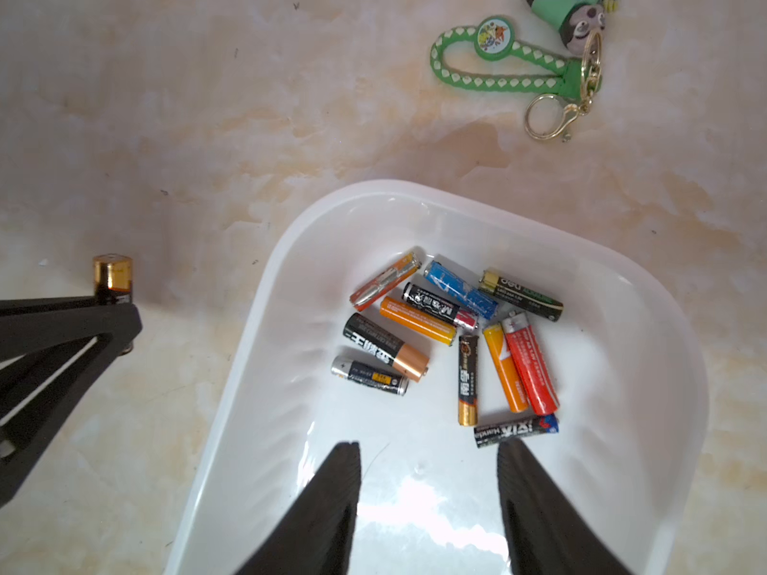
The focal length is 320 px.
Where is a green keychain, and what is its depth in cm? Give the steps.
Position in the image: (570, 85)
Edge pixels: (431, 65), (597, 88)
Span in pixels = √((597 - 431)² + (88 - 65)²) = 168 px
Actual span ≈ 9.3 cm
Depth = focal length · actual span / span in pixels = 320 · 9.3 / 168 = 17.7 cm
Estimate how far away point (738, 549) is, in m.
0.16
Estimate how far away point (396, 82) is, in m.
0.20
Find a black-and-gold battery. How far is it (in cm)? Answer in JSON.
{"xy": [468, 340], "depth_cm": 17.7}
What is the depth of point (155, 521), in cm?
20.0
